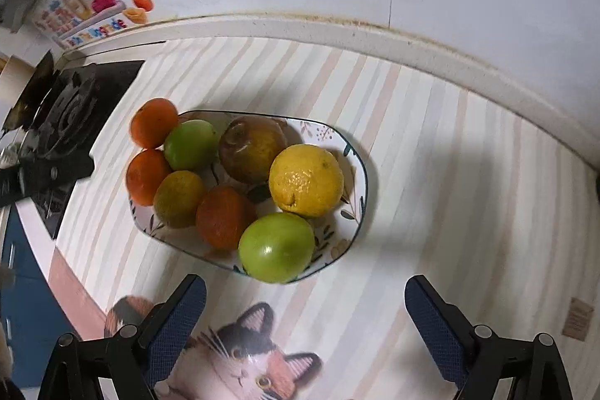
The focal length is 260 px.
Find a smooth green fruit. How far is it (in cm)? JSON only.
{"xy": [277, 246], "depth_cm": 18.1}
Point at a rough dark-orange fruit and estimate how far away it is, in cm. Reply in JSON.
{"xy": [226, 213], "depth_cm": 20.1}
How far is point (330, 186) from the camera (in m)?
0.192
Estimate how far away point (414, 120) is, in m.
0.258
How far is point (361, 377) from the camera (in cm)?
19.7
